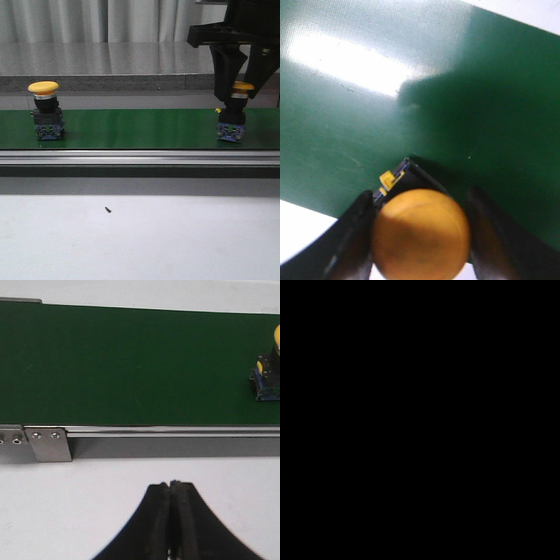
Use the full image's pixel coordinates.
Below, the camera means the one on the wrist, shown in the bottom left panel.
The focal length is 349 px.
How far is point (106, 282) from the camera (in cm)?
50.6
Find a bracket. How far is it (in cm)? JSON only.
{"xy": [48, 444], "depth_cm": 32.5}
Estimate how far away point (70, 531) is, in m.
0.328
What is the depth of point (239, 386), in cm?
35.0
